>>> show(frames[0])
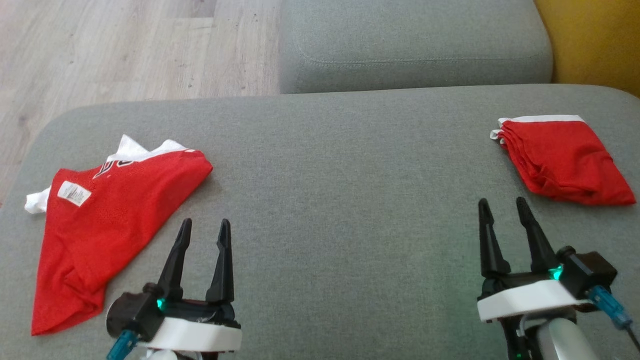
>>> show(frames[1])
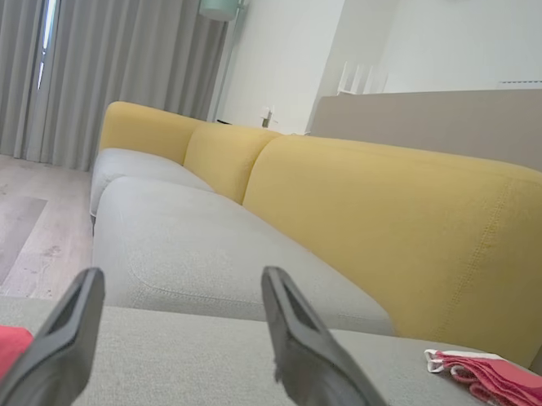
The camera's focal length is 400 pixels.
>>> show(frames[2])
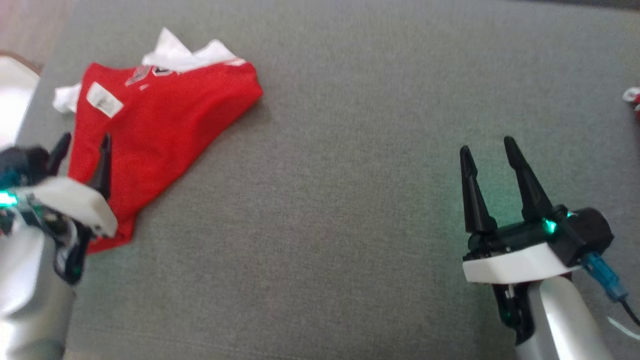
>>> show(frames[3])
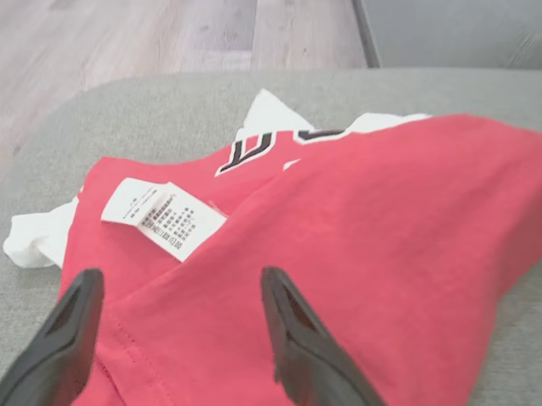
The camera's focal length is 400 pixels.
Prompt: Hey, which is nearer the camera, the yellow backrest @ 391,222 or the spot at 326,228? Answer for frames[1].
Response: The yellow backrest @ 391,222, by the look of it.

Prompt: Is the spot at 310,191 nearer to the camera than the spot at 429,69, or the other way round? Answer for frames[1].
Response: Going with the spot at 310,191.

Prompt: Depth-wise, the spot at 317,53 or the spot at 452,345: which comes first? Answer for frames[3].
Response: The spot at 452,345 is closest.

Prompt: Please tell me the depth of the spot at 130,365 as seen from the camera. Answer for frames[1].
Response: Depth: 0.3 metres.

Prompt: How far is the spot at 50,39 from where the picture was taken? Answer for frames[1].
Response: About 3.1 metres from the camera.

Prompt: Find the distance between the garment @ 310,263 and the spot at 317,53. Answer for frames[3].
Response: About 1.1 metres, straight-line.

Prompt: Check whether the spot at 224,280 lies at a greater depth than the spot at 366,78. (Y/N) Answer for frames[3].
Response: N.

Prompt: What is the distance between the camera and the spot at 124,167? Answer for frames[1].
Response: The camera is 1.8 metres from the spot at 124,167.

